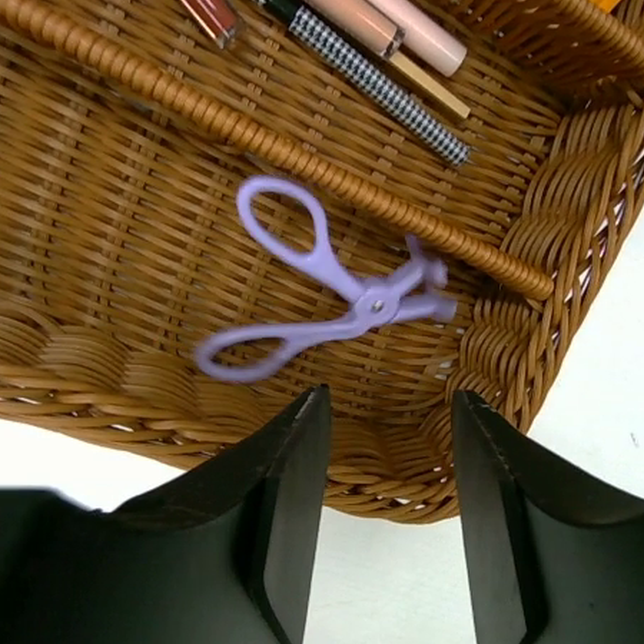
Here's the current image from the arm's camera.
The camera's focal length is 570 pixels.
Is the claim 'the slim rose-and-white tube at pixel x=427, y=37 is not on the left side of the photo' correct?

Yes.

If you kept only the pixel columns with index below width / 2, would the slim rose-and-white tube at pixel x=427, y=37 still be visible?

No.

